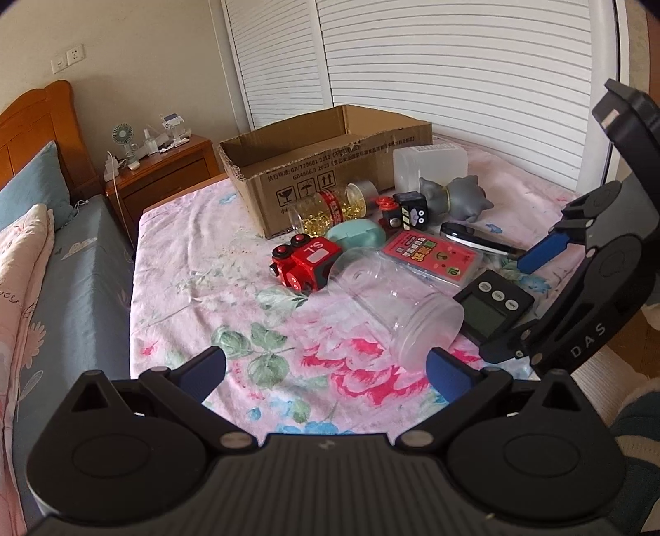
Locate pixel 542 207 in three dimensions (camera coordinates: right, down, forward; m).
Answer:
(0.262, -0.085, 0.300)

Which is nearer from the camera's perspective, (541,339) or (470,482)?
(470,482)

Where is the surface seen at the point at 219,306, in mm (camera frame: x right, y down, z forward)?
(-99, 27, 270)

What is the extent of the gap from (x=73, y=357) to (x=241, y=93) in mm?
1483

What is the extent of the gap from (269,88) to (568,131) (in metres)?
1.172

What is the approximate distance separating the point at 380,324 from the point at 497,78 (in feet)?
1.831

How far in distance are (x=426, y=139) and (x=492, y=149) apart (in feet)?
1.042

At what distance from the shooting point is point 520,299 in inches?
8.08

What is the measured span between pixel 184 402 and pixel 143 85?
1596mm

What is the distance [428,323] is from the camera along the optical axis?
16.3 cm

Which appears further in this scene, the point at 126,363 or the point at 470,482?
the point at 126,363

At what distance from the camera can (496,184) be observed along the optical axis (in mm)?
355

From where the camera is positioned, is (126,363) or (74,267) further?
(74,267)

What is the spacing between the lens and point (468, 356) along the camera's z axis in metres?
0.190

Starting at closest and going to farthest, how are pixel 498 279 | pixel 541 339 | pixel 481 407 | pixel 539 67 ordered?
pixel 481 407
pixel 541 339
pixel 498 279
pixel 539 67

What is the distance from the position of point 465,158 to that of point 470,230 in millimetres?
107

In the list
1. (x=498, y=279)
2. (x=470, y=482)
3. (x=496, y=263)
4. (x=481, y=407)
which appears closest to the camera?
(x=470, y=482)

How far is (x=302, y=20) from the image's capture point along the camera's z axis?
0.736 metres

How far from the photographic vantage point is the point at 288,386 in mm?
199

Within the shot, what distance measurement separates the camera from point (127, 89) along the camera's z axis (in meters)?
1.010

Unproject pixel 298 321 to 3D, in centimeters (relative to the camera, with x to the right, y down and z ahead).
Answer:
(-2.2, 3.5, 24.2)

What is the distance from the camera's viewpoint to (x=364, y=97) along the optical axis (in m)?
0.753

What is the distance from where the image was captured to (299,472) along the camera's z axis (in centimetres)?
4.9
